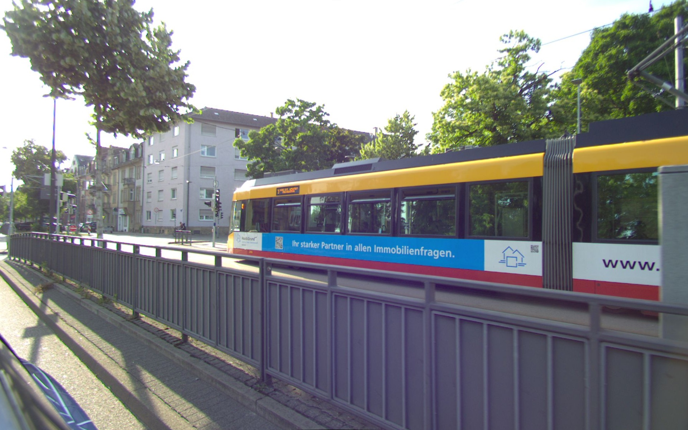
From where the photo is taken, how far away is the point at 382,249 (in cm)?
947

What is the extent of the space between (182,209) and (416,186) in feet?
147

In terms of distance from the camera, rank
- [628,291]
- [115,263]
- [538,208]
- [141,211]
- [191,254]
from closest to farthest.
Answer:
[115,263] → [628,291] → [538,208] → [191,254] → [141,211]

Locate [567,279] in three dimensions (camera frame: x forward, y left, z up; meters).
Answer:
(6.69, -4.28, -1.19)

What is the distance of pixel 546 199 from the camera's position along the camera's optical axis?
700 cm

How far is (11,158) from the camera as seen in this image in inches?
1872

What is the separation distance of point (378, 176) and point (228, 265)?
287 inches

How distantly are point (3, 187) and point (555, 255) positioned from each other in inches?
830

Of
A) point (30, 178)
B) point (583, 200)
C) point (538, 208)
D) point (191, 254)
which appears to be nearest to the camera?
point (583, 200)

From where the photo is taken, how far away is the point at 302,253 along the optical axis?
1157cm

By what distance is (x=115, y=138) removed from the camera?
8.05 metres

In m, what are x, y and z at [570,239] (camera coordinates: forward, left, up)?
(6.69, -4.34, -0.46)

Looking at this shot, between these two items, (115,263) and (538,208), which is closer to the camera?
(115,263)

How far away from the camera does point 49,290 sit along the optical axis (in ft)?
23.4

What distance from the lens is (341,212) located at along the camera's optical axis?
10.5m

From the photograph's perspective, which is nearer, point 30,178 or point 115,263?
point 115,263

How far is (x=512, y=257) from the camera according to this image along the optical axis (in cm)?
728

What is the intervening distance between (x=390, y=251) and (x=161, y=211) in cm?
5077

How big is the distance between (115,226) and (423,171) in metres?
73.0

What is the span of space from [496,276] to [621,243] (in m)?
2.18

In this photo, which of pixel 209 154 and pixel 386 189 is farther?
pixel 209 154

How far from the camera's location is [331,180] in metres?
10.9

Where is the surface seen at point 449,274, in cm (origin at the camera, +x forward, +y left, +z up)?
(814, -251, -134)
